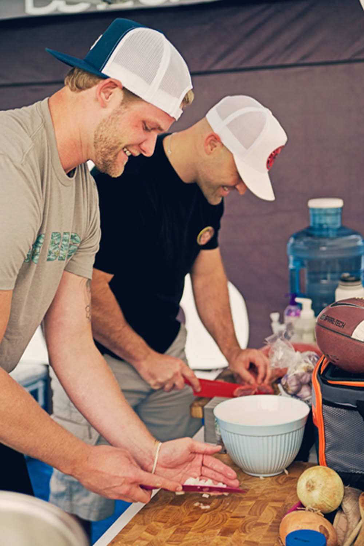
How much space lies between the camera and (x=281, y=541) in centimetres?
111

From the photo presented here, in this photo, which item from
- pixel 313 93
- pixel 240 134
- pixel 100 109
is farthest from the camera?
pixel 313 93

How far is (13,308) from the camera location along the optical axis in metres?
1.38

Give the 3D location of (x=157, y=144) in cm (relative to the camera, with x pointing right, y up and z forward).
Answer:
(-8, 42, 209)

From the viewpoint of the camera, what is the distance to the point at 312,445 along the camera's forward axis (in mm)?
1478

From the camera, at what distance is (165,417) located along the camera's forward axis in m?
2.29

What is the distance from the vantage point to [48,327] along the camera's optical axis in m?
1.54

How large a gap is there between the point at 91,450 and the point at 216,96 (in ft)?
7.68

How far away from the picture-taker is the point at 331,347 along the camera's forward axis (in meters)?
1.30

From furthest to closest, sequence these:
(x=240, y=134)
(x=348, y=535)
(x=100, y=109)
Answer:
1. (x=240, y=134)
2. (x=100, y=109)
3. (x=348, y=535)

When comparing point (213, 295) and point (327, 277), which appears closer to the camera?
point (213, 295)

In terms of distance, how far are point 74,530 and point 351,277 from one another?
172 centimetres

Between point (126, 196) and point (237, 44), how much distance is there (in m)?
1.53

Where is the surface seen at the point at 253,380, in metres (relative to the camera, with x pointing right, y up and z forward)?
(0.21, -0.32, 1.89)

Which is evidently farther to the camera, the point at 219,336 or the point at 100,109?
the point at 219,336

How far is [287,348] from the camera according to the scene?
176cm

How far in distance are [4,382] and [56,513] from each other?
0.54m

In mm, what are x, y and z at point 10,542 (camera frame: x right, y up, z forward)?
(-193, -304, 713)

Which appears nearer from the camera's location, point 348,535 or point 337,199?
point 348,535

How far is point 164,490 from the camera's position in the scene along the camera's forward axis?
1.33 m

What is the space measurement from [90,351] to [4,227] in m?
0.49

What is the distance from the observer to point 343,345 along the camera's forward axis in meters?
1.27

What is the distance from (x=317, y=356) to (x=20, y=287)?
2.83ft
